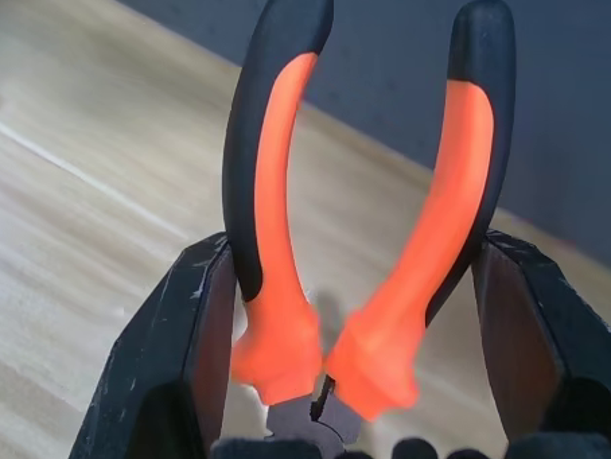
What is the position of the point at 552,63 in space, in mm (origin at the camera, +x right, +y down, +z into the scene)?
(91, -61, 192)

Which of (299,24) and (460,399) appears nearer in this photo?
(299,24)

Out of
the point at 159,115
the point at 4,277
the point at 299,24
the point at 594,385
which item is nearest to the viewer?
the point at 594,385

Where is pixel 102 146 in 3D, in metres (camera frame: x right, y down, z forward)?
(-0.096, -0.040, 0.253)

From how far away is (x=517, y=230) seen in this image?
25.9 centimetres

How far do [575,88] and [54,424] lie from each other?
0.227m

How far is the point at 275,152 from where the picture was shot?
10.2cm

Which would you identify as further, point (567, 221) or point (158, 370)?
point (567, 221)

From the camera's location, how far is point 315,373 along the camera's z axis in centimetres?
11.6

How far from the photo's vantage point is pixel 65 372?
0.202 meters

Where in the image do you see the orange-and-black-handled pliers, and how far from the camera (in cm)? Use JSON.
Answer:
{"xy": [428, 240], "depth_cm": 11.0}

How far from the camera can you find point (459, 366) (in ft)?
0.735

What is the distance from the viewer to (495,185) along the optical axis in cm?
10.7

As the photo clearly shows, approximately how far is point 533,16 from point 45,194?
8.30 inches

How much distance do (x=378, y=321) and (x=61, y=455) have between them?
140mm

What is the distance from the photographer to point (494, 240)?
0.110 metres

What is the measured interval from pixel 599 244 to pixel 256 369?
20.0 centimetres

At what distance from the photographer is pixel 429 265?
0.110 m
